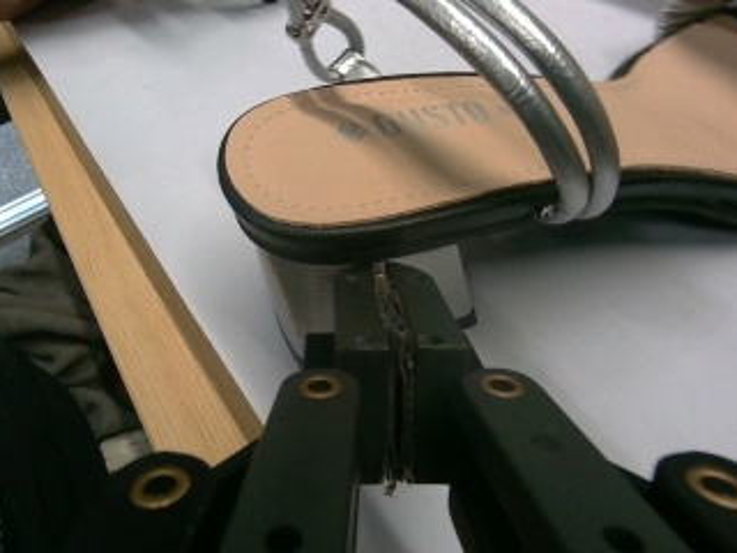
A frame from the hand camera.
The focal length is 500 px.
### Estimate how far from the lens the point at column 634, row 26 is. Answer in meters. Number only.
0.219

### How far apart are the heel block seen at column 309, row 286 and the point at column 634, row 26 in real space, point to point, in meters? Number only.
0.202

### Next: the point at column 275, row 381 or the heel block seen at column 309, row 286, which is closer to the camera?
heel block seen at column 309, row 286

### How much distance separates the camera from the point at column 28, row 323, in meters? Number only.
0.267

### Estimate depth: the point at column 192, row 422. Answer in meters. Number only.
0.137

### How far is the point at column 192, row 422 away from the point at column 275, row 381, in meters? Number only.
0.028

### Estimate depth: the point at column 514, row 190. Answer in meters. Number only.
0.099

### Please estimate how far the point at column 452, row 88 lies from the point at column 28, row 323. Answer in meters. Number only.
0.262

